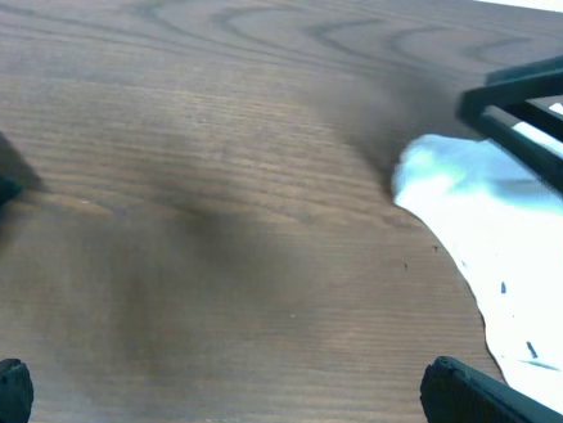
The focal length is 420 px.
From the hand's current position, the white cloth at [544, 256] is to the right.
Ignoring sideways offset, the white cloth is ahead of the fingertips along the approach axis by 27 centimeters.
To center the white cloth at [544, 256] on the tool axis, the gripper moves 30 centimeters right and 12 centimeters down.
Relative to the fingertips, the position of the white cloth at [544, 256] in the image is higher.
